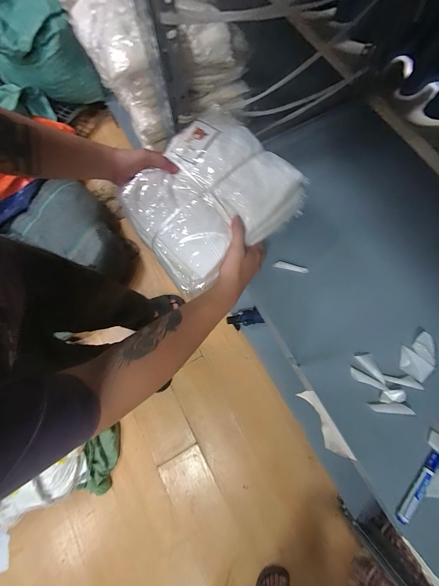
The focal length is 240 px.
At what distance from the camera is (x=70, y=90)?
4.684ft

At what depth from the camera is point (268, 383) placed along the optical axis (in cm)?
115.1

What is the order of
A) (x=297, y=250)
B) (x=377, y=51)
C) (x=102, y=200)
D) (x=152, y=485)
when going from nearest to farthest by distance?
(x=297, y=250) → (x=377, y=51) → (x=152, y=485) → (x=102, y=200)

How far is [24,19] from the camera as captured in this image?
1232 millimetres

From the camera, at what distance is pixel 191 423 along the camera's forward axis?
1.13 metres

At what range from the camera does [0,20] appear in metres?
1.23

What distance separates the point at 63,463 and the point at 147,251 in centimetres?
104.3

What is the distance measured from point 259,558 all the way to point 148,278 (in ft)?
4.38

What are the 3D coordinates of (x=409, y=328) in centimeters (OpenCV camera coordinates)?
(42.2, 7.9, 53.9)

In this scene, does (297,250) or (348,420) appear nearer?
(348,420)

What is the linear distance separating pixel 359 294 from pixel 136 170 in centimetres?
53.8

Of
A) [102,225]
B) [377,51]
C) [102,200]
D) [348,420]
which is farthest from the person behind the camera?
[102,200]

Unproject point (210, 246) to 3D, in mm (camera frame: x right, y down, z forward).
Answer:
(-15, -81, 421)

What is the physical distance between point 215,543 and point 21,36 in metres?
2.57

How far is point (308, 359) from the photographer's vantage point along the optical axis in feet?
1.80

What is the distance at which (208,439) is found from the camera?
111.1cm

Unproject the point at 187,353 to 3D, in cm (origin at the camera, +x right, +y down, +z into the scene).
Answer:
(-4.6, 8.9, 35.5)

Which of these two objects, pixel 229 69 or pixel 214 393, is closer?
pixel 229 69

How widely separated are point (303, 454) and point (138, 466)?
72.4cm

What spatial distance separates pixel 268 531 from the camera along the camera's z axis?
1.03m

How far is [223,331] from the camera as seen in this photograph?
3.935 feet

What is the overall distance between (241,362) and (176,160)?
953 mm

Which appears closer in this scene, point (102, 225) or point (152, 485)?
point (152, 485)
